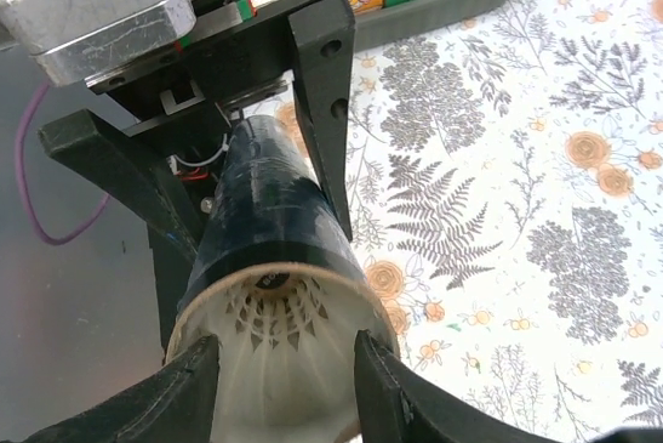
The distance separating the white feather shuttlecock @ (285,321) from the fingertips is 2.8 centimetres.
